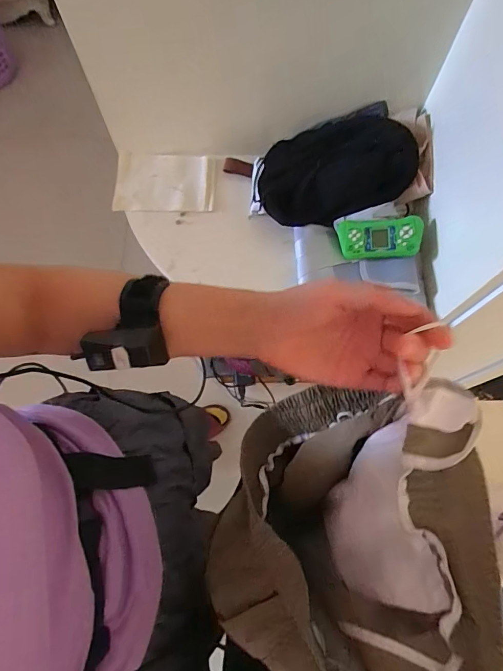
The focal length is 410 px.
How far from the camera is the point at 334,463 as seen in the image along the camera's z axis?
0.38 meters

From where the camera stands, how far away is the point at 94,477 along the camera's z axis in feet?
1.24

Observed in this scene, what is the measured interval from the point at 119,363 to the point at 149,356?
2.5 centimetres

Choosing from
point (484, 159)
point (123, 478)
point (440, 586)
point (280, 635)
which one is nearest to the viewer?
point (440, 586)

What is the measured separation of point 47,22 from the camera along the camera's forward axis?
6.200 ft

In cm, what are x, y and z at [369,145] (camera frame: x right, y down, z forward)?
(21.5, -34.4, 73.6)

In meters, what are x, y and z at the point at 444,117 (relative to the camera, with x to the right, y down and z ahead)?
(0.334, -0.378, 0.700)

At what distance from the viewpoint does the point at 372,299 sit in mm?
282

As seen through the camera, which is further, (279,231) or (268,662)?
(279,231)

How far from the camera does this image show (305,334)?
316 millimetres

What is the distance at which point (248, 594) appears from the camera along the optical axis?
15.20 inches

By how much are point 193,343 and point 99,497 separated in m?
0.17

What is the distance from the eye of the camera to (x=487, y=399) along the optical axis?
150.6 centimetres

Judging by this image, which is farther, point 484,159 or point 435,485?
point 484,159

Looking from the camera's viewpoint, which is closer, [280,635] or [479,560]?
[479,560]

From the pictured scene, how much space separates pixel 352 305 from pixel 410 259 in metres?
0.52

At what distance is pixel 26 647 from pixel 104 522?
5.84 inches

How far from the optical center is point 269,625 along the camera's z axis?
1.187 ft

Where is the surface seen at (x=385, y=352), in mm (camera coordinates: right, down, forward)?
(105, 13, 319)

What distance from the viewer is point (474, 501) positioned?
0.855ft

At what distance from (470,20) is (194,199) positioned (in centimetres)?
54.0

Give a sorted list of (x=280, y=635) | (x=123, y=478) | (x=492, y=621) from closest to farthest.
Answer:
(x=492, y=621)
(x=280, y=635)
(x=123, y=478)

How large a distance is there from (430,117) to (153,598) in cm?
84.0
